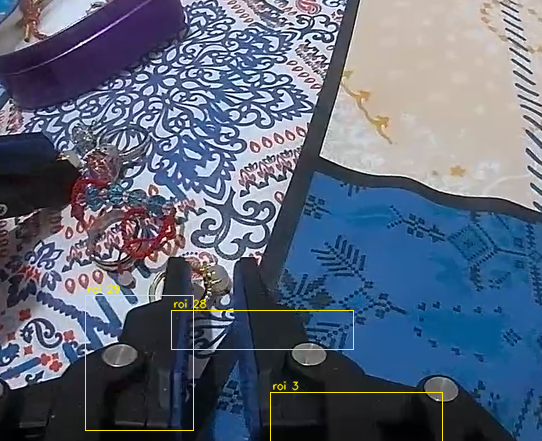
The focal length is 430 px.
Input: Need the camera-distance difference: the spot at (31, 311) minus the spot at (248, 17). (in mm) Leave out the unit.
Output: -90
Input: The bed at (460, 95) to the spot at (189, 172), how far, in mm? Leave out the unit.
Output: 134
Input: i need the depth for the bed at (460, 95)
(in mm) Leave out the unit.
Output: 188
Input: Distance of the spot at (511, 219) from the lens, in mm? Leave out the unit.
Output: 148
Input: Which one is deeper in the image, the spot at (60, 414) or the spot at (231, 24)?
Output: spot at (231, 24)
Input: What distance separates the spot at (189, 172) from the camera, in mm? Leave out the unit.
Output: 156
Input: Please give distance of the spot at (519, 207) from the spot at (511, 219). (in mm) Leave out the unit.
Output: 9
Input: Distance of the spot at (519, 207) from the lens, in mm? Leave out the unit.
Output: 152
